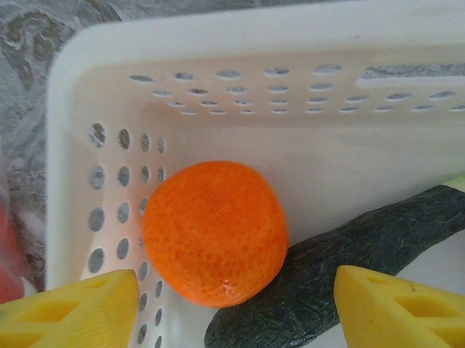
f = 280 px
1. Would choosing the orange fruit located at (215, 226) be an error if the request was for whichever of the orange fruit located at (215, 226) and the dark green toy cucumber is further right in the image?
Yes
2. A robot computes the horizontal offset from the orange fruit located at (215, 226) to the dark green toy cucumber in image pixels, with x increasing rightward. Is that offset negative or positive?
Positive
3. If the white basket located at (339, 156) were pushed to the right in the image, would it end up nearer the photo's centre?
No
